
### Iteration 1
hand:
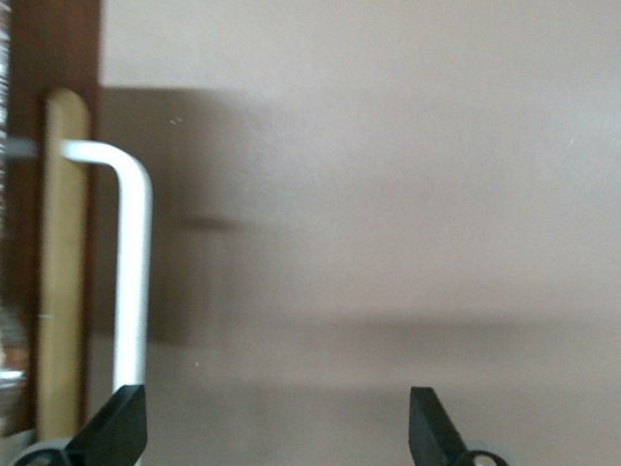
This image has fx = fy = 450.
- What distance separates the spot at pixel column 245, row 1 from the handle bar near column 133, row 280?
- 22.2 centimeters
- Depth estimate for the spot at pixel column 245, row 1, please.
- 31.1 centimeters

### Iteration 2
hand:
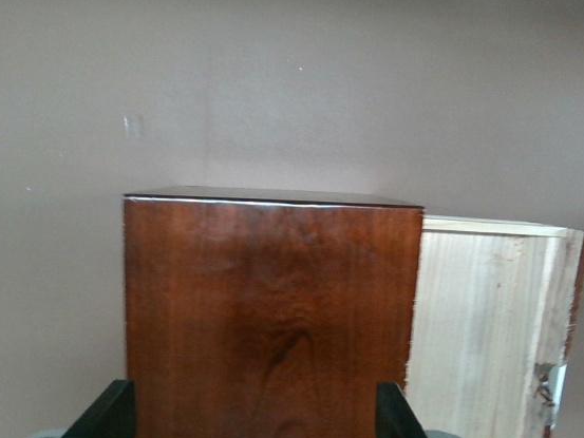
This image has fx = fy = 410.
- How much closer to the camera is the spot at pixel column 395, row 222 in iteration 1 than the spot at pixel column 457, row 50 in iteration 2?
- 22.6 centimeters

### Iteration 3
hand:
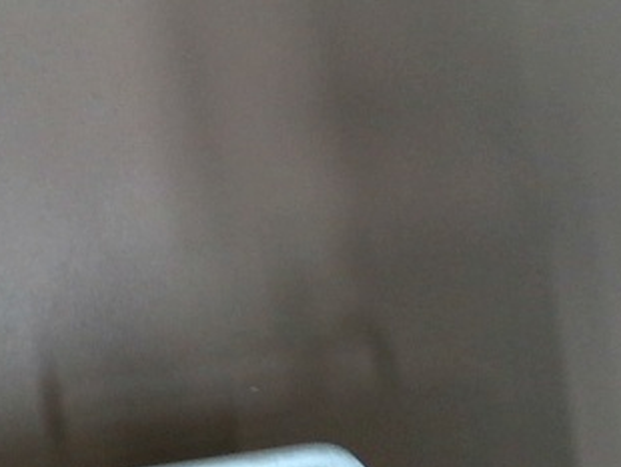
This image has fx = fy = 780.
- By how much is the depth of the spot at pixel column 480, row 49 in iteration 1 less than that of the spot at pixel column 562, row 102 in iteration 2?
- 24.8 centimeters
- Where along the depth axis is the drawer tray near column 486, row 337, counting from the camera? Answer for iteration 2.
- 47.0 centimeters

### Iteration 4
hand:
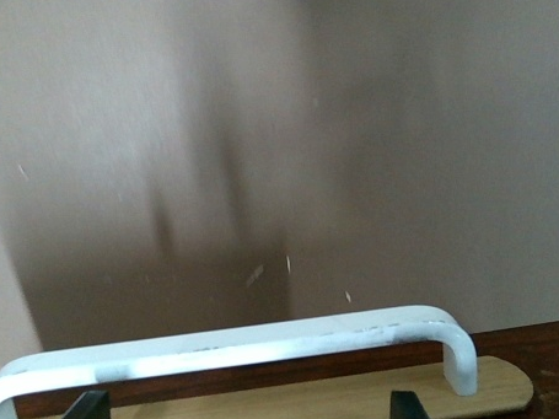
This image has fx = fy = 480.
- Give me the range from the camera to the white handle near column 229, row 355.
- 17.4 centimeters
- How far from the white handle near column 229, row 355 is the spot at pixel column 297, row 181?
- 13.9 centimeters
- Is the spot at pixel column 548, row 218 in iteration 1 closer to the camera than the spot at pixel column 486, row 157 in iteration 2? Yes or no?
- yes
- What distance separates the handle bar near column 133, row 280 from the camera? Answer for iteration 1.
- 18.9 centimeters
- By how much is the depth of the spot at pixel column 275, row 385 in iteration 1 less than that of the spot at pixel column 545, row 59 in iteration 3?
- 8.4 centimeters
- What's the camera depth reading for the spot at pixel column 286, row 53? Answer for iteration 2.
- 53.2 centimeters
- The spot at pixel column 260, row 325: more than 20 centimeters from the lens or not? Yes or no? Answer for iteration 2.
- yes
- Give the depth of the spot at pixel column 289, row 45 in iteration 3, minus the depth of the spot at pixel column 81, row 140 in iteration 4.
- 11.5 centimeters
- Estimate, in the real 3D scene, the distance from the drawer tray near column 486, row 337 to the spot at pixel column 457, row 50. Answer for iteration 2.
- 36.3 centimeters
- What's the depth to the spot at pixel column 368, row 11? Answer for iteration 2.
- 53.2 centimeters
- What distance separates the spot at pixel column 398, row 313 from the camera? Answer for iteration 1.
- 32.0 centimeters
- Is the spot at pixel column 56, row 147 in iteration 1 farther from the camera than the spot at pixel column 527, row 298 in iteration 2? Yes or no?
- no
